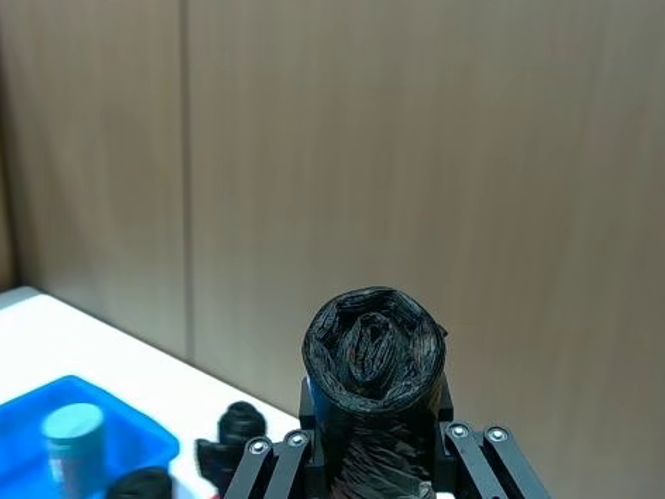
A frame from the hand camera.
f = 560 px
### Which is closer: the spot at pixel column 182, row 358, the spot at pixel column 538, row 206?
the spot at pixel column 538, row 206

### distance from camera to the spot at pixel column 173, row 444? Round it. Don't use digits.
fifty-one centimetres

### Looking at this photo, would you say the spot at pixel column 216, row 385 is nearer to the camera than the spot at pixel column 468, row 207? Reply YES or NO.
NO

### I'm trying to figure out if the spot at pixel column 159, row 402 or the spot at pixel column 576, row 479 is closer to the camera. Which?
the spot at pixel column 576, row 479

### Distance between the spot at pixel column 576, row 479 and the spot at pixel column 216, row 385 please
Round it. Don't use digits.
forty-three centimetres

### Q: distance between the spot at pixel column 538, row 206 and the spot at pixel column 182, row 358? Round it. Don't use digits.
fifty-three centimetres

